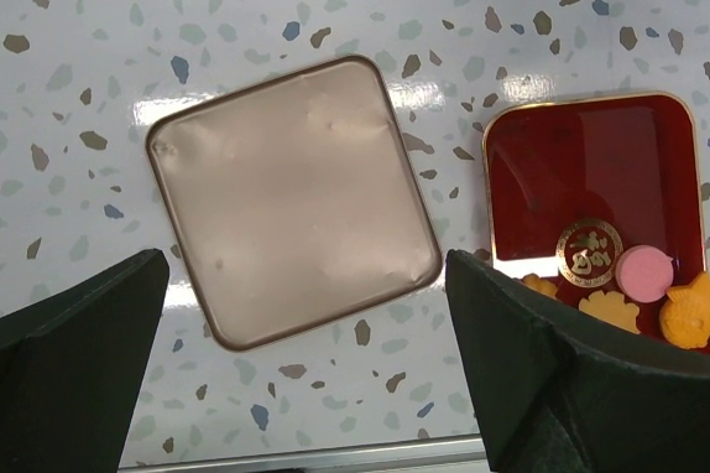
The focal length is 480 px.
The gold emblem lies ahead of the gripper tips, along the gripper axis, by 0.13 meters.
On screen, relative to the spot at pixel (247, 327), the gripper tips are higher.
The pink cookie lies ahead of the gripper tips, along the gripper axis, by 0.11 meters.
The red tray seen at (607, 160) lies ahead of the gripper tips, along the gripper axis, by 0.18 meters.
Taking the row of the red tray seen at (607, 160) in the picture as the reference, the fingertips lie below it.
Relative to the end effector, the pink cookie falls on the right.
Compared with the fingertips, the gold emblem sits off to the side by 0.22 meters to the right.
